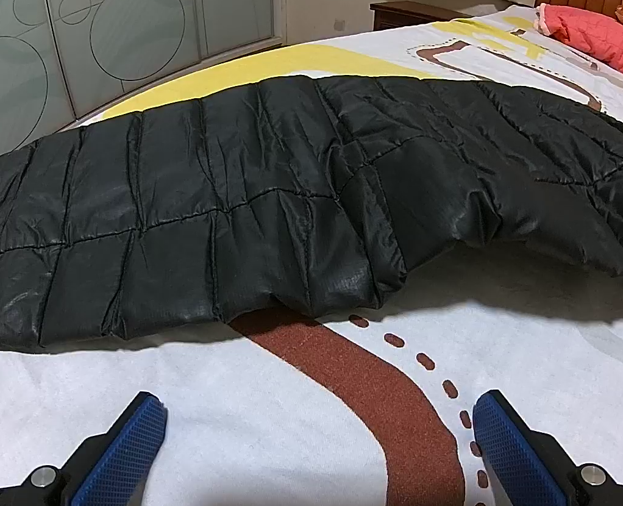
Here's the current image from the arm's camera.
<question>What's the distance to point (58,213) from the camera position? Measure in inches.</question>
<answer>roughly 5 inches</answer>
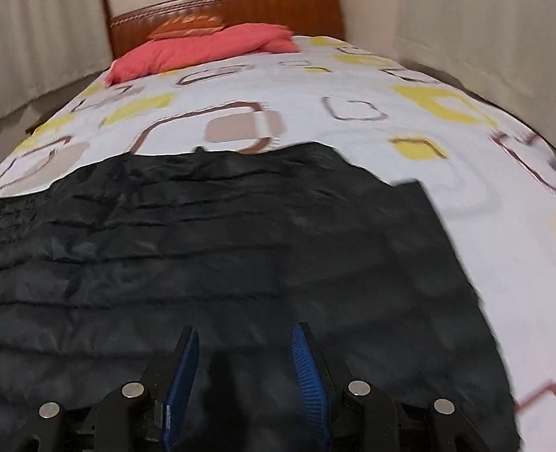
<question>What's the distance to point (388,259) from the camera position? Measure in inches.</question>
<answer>roughly 8 inches</answer>
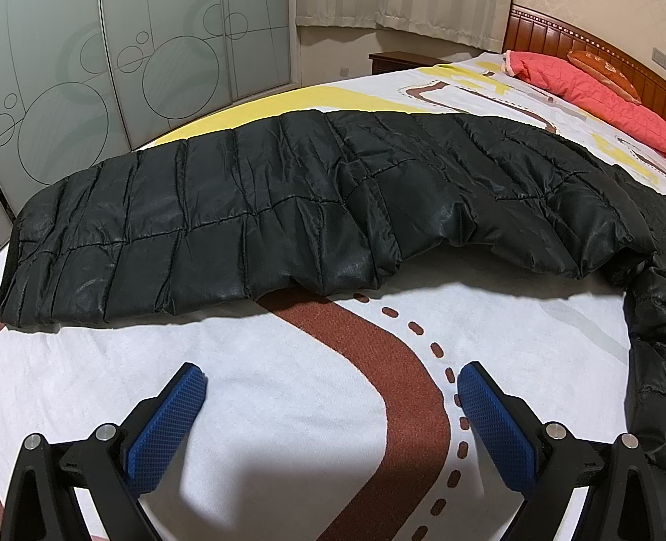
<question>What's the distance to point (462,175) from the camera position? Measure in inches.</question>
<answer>roughly 6 inches</answer>
